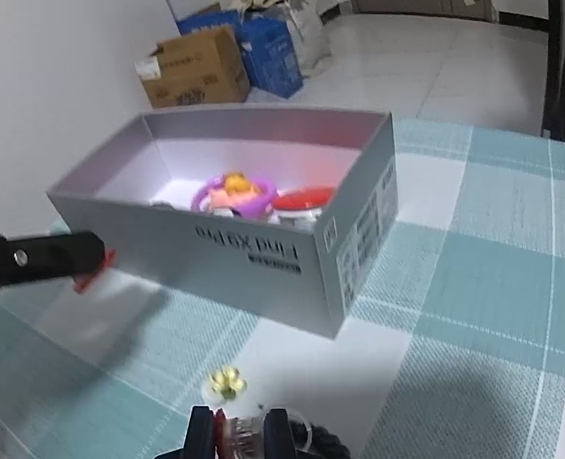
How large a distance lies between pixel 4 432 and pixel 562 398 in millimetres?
275

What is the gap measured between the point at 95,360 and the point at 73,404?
28 millimetres

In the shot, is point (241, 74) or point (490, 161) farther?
point (241, 74)

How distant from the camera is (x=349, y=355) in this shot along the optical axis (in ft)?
0.549

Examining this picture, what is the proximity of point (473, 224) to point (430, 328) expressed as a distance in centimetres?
7.6

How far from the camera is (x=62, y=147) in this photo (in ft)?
3.248

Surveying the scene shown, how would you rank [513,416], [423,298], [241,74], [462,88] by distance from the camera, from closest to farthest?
1. [513,416]
2. [423,298]
3. [241,74]
4. [462,88]

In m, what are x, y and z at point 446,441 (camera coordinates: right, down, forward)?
(0.063, 0.075, 0.129)

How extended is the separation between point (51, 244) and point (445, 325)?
0.551 ft

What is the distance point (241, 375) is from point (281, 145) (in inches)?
5.38

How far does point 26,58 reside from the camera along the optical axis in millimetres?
840

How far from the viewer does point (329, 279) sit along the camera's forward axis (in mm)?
156

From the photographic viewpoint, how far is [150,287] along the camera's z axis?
0.228m

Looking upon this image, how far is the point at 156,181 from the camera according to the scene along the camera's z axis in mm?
302

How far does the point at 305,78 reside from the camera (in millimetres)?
1542

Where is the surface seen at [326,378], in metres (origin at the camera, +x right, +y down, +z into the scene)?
(0.019, 0.061, 0.161)

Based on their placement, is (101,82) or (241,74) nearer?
(101,82)

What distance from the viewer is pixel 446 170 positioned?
0.254 meters

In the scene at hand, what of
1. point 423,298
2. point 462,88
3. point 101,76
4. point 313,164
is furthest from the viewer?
point 462,88

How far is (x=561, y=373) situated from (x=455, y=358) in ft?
0.162

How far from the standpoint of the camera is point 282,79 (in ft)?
4.463

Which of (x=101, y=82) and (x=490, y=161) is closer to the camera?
(x=490, y=161)

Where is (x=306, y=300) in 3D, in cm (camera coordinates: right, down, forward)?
(1.0, 2.9, 16.5)
